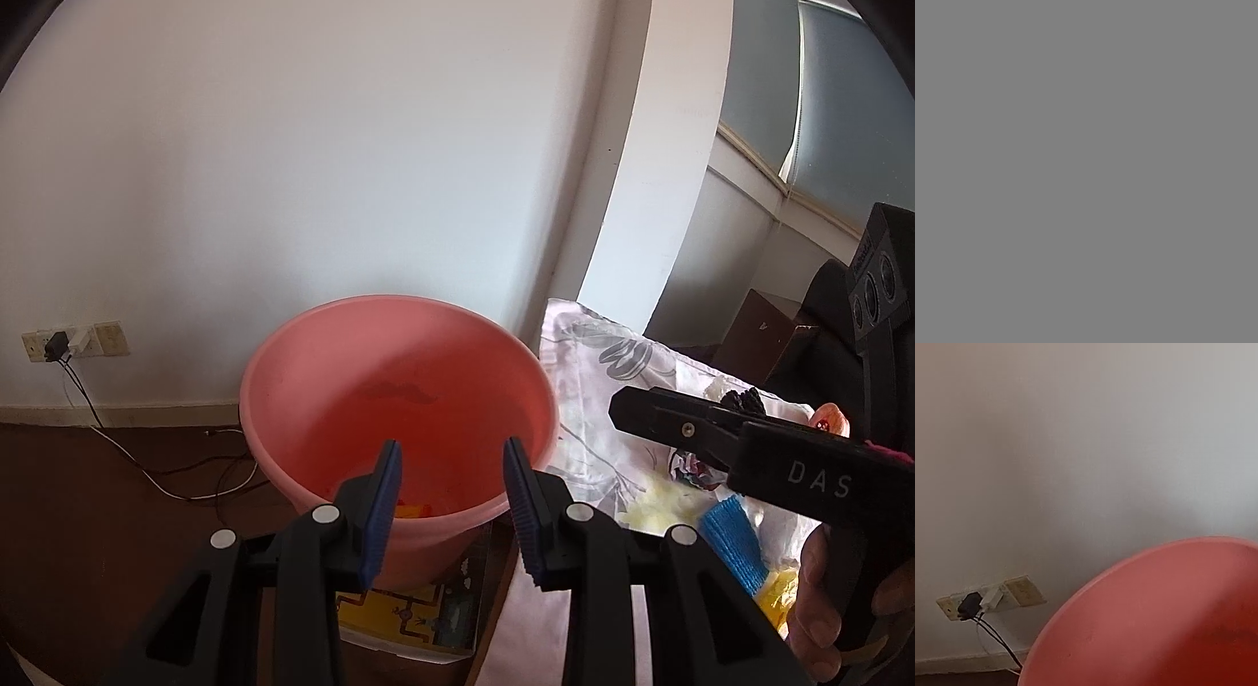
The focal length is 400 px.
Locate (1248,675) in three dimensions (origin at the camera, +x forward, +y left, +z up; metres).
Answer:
(0.352, -0.161, -0.160)

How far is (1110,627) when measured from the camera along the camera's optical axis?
355 mm

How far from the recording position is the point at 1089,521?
2.639 ft

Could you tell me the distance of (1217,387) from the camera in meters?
0.569

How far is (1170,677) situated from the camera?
37.3cm

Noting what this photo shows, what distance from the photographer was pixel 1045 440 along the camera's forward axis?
742 millimetres

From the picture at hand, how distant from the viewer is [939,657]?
1.450 m

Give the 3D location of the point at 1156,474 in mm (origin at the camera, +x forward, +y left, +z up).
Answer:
(692, -119, 71)

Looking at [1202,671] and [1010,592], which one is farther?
[1010,592]

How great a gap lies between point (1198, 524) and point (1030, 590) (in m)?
0.468

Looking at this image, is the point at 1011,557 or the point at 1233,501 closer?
the point at 1233,501

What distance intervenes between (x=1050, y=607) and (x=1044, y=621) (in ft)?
0.223

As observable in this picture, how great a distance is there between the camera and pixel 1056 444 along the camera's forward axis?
2.429 ft

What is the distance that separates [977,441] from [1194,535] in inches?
18.93

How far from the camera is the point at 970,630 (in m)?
1.221

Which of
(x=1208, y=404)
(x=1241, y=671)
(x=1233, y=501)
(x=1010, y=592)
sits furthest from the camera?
(x=1010, y=592)

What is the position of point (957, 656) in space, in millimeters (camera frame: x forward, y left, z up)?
(1373, 506, -487)

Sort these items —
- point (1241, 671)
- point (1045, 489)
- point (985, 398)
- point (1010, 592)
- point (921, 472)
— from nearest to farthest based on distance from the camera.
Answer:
1. point (1241, 671)
2. point (985, 398)
3. point (1045, 489)
4. point (921, 472)
5. point (1010, 592)

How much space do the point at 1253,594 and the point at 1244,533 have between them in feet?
1.325

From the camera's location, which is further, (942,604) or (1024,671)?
(942,604)

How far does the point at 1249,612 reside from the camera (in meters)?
0.320

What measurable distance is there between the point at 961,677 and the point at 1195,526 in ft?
3.824

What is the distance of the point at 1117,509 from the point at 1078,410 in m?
0.205
